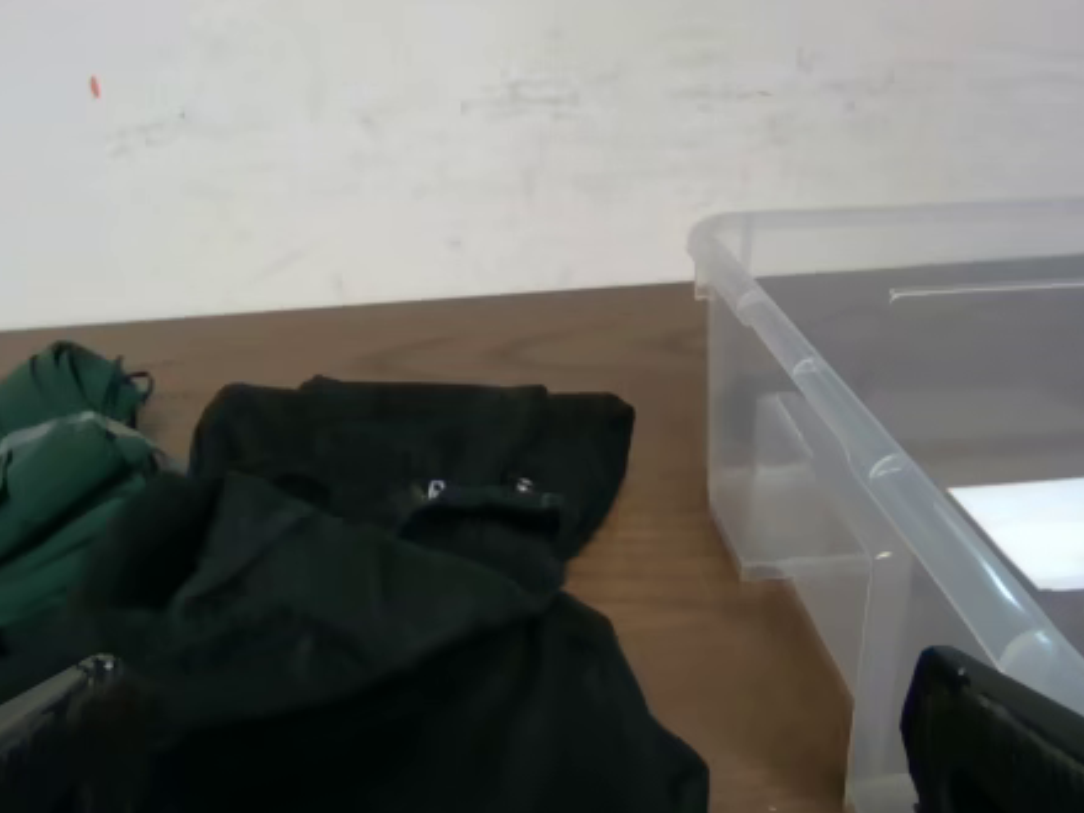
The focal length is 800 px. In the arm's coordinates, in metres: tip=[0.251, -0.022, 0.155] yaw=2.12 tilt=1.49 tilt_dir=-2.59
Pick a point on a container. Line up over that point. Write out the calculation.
Container: pixel (962, 348)
Where the gripper would land: below the picture
Offset right in the picture ~ 0.214 m
Offset up in the picture ~ 0.275 m
Picture right, in the arm's axes = (cos(yaw), sin(yaw)) = (cos(2.12), sin(2.12)) = (-0.522, 0.853)
Picture up, in the arm's axes = (-sin(yaw), cos(yaw)) = (-0.853, -0.522)
Move = offset right * picture right + offset up * picture up = 0.214 * (-0.522, 0.853) + 0.275 * (-0.853, -0.522) = (-0.346, 0.039) m
Target = tip + move = (0.251, -0.022) + (-0.346, 0.039) = (-0.095, 0.017) m
Length of the move = sqrt((-0.346)**2 + 0.039**2) = 0.348 m
Lined up to begin with (within 0.02 m)? 0.348 >= 0.02, so no
